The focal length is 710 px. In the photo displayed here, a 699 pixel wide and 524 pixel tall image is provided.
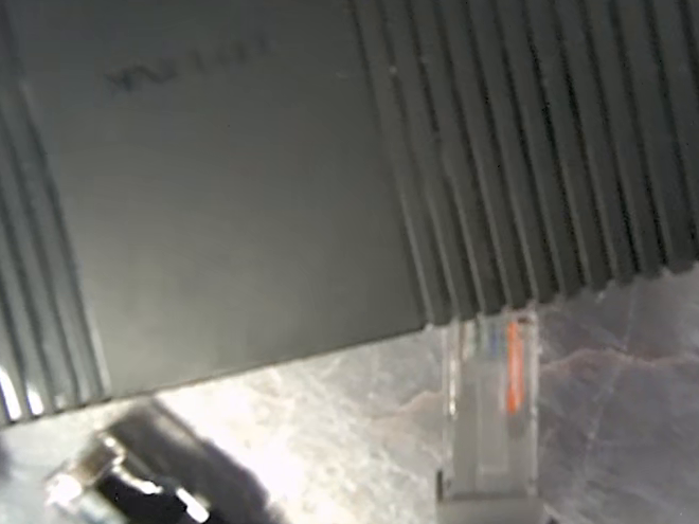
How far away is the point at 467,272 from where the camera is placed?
3.22 inches

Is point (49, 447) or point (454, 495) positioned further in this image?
point (49, 447)

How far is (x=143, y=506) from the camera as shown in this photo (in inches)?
4.78

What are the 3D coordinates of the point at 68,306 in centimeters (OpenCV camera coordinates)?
(-3.3, 0.4, 9.6)

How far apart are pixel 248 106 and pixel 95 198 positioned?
2.2cm

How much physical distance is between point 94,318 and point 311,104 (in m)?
0.04

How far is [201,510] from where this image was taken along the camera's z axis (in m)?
0.13

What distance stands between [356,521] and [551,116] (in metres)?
0.07

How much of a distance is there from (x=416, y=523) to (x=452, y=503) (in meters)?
0.03

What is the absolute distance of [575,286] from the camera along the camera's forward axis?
78 mm

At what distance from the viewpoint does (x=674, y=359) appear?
104 mm

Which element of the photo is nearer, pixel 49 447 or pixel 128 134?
pixel 128 134

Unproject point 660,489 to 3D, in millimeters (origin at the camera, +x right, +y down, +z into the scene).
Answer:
(49, 33, 109)

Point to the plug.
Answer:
(489, 412)

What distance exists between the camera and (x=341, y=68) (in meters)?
0.08

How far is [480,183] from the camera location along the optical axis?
0.08 metres

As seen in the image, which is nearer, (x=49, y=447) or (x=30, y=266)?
(x=30, y=266)

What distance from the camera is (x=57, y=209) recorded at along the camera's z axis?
94 mm
